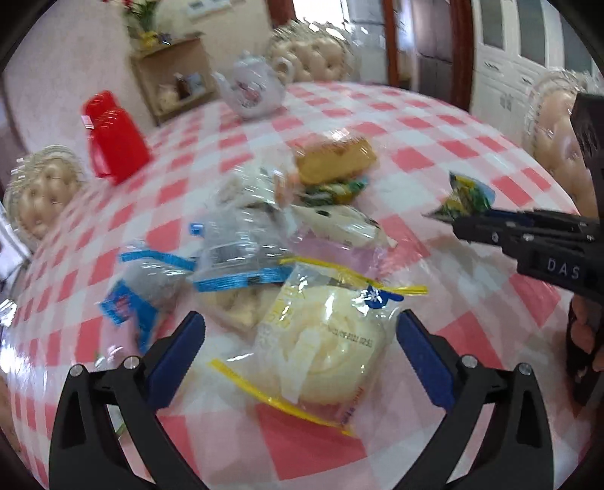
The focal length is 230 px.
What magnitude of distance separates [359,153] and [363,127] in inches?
6.79

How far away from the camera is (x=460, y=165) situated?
9.92 inches

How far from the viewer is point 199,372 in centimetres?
13.9

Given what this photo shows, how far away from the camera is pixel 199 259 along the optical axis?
0.15 metres

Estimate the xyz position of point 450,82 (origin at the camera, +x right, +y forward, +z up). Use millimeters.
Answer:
(1352, 1363, 1501)

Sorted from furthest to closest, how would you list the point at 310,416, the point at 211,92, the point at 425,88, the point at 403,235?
the point at 425,88 > the point at 211,92 > the point at 403,235 > the point at 310,416

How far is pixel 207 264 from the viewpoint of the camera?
145mm

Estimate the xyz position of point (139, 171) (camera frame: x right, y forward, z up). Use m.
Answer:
(-0.382, 0.430, 0.182)

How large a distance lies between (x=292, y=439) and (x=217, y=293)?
0.370 ft

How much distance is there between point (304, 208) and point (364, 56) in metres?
1.86

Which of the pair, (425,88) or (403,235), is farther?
(425,88)

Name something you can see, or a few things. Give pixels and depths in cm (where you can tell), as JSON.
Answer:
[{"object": "pale bun", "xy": [332, 343], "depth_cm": 10.1}, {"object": "teapot", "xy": [253, 87], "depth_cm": 39.8}, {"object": "cake", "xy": [334, 158], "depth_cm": 22.2}, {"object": "flask", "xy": [113, 140]}]

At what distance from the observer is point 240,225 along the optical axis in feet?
0.55

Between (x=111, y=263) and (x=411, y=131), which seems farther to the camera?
(x=411, y=131)

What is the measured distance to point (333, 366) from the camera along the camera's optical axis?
9.6 cm

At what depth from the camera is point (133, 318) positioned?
0.13m

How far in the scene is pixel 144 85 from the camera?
0.73 m

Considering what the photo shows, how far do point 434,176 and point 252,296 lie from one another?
0.802 feet
